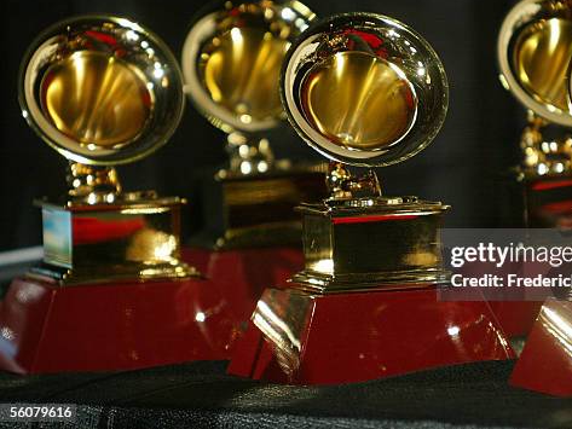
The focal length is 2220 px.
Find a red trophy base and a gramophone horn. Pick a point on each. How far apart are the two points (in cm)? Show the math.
Red trophy base: at (362, 336), depth ≈ 149.9 cm
Gramophone horn: at (364, 90), depth ≈ 150.1 cm
Difference in the image plane ≈ 16.7 cm
Depth difference = 150.1 - 149.9 = 0.2 cm
Total distance = √(difference in the image plane² + depth difference²) = √(16.7² + 0.2²) = 16.7 cm
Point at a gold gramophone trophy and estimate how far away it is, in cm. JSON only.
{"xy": [360, 224], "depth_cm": 151.2}
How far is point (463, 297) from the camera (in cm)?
153.3
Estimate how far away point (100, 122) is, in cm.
166.6
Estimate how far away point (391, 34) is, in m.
1.510
